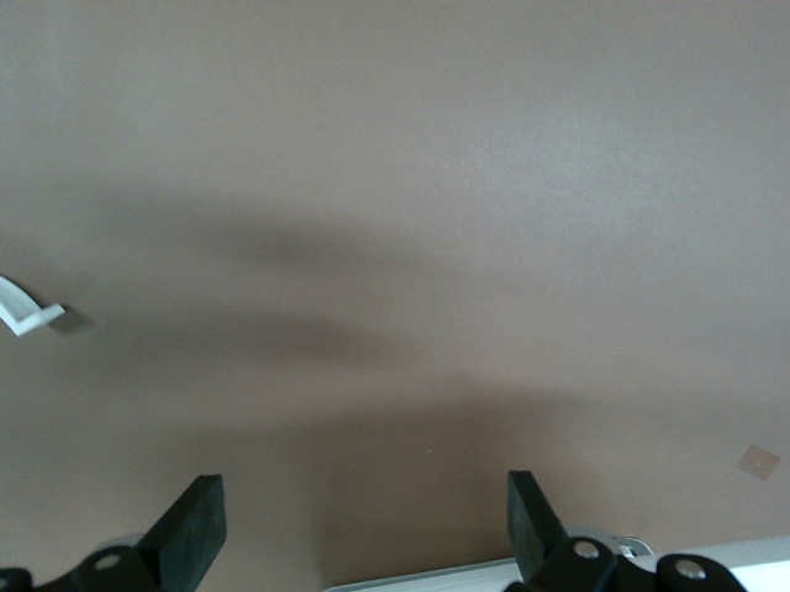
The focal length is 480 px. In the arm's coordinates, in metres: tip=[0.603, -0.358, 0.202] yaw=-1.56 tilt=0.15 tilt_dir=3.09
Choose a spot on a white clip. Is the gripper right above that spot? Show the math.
White clip: pixel (22, 315)
Spot straight below the gripper: (387, 319)
Error right in the picture ~ -0.272 m
Error up in the picture ~ 0.012 m
Picture right, in the arm's axes = (cos(yaw), sin(yaw)) = (cos(-1.56), sin(-1.56)) = (0.011, -1.000)
Picture up, in the arm's axes = (-sin(yaw), cos(yaw)) = (1.000, 0.011)
Move = error right * picture right + error up * picture up = -0.272 * (0.011, -1.000) + 0.012 * (1.000, 0.011) = (0.009, 0.272) m
Goal = tip + move = (0.603, -0.358) + (0.009, 0.272) = (0.612, -0.086) m
Length of the move = sqrt(0.009**2 + 0.272**2) = 0.272 m
Lined up (within 0.02 m)? 0.272 >= 0.02, so no
